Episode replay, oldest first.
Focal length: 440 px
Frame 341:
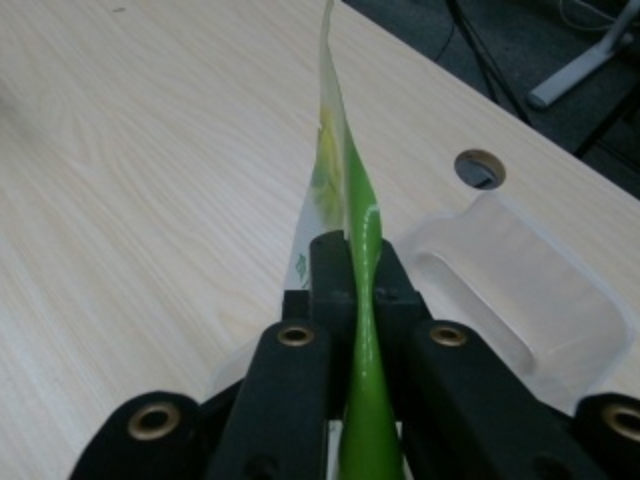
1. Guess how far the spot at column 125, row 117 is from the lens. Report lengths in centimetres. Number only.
43.3
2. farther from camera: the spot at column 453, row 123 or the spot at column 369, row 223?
spot at column 453, row 123
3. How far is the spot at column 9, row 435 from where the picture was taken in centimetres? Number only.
29.4
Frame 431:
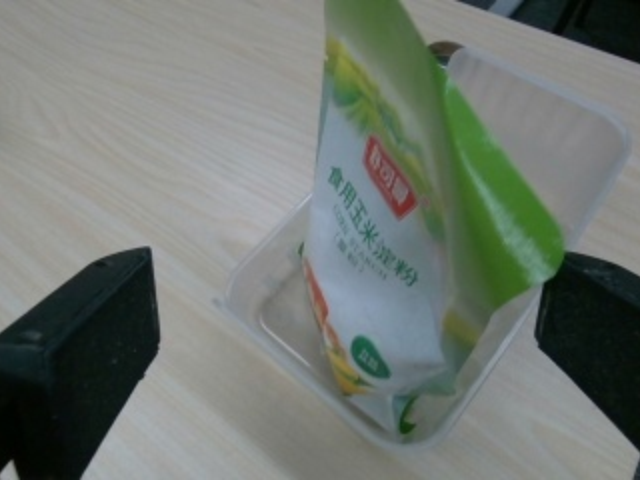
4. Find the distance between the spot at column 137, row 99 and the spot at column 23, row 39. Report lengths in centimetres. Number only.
17.6
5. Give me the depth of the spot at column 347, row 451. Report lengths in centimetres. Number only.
26.7
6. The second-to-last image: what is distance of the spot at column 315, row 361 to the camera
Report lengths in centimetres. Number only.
6.6
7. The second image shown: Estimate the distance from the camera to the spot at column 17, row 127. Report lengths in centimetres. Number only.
40.2
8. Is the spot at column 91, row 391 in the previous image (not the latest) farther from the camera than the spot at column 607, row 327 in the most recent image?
yes
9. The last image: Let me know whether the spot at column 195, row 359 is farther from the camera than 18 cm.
yes
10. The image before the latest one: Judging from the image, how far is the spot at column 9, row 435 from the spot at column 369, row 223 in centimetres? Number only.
33.2
